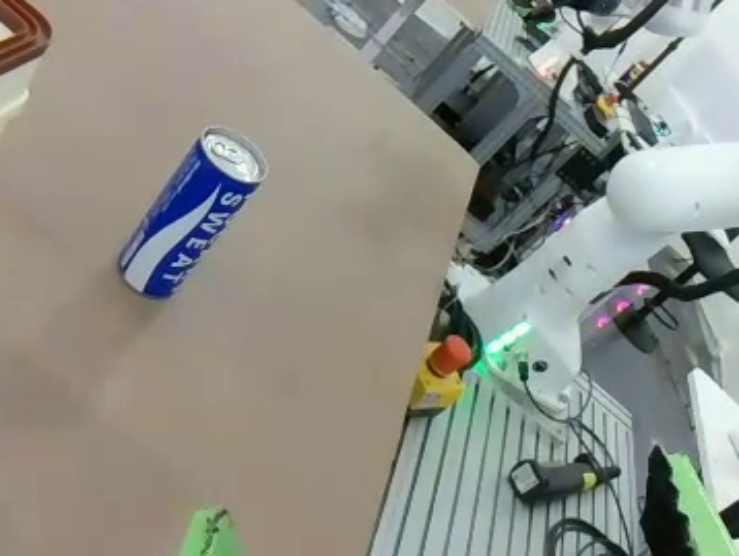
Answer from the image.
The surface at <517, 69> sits 254.8 centimetres from the camera.
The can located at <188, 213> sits 49.5 centimetres from the camera.
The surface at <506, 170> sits 302.0 centimetres from the camera.
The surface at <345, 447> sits 58.0 centimetres from the camera.
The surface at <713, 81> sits 301.2 centimetres from the camera.
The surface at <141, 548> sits 41.3 centimetres from the camera.
